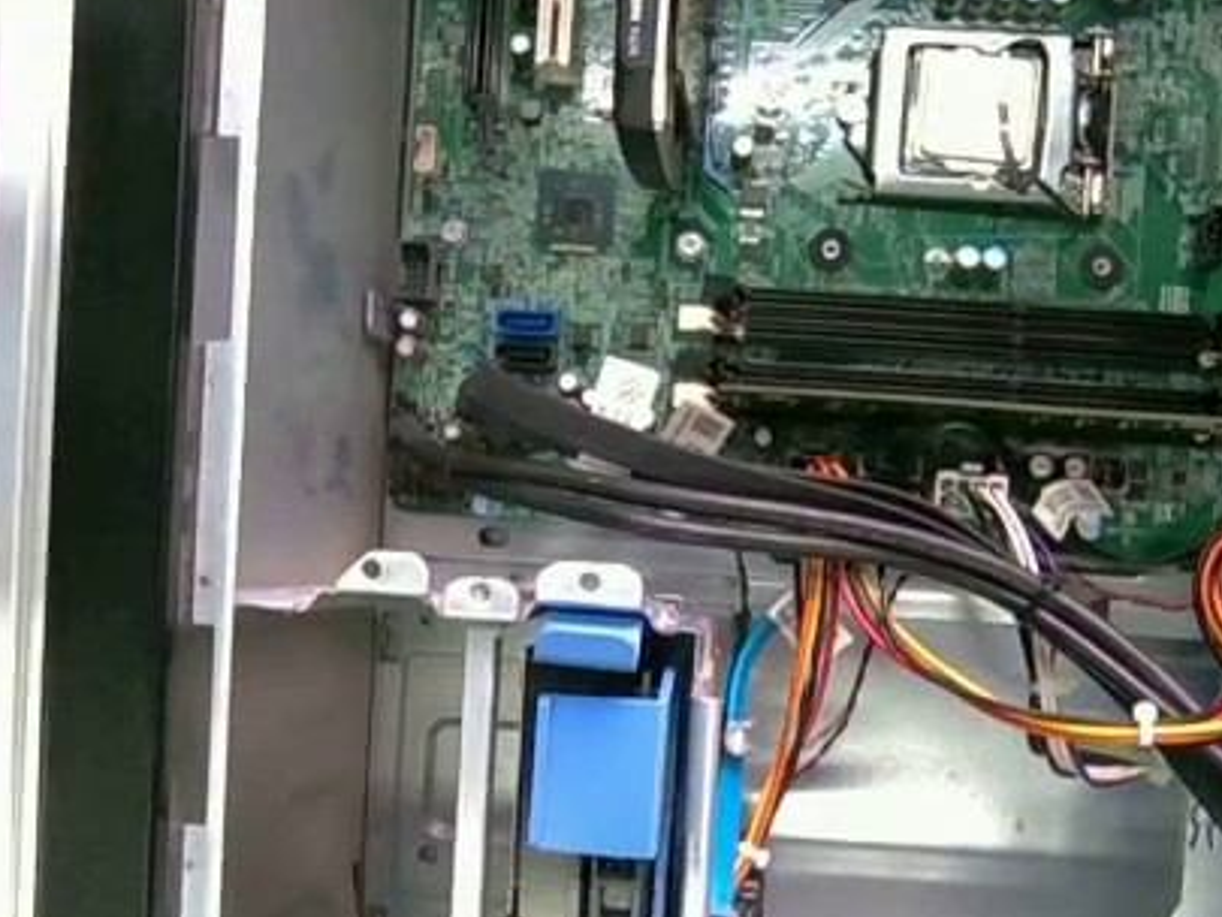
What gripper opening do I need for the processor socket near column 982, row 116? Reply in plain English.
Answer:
Maybe 0.064 m.
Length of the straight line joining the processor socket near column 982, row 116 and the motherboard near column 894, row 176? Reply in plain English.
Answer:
approx 0.028 m
